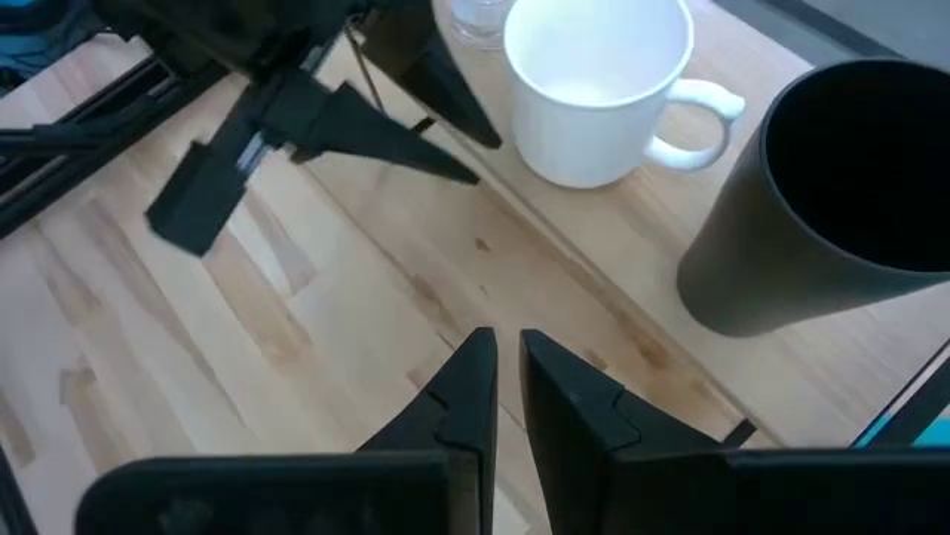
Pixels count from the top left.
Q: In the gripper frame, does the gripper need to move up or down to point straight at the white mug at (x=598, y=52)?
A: Up.
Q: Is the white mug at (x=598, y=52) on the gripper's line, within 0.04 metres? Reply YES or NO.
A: NO.
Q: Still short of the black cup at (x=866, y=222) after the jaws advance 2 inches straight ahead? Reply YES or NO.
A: YES.
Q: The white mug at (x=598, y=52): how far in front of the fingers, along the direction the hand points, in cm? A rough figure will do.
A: Approximately 20 centimetres.
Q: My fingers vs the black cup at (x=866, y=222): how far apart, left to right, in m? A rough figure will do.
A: 0.15 metres right.
